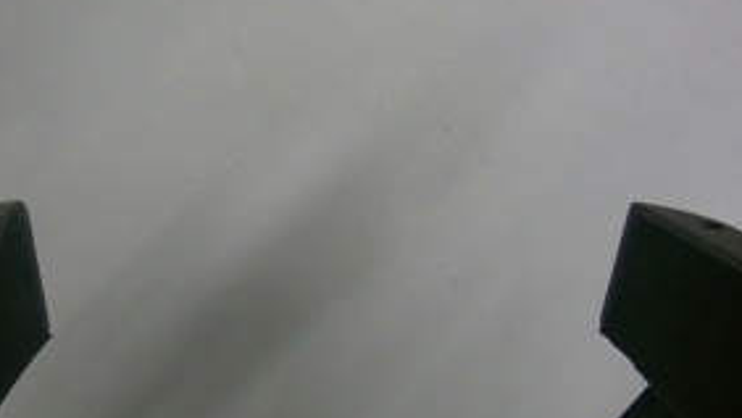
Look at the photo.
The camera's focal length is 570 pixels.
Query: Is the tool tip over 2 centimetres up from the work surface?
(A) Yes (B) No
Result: A
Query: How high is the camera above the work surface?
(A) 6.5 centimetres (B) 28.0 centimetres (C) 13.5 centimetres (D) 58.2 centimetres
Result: C
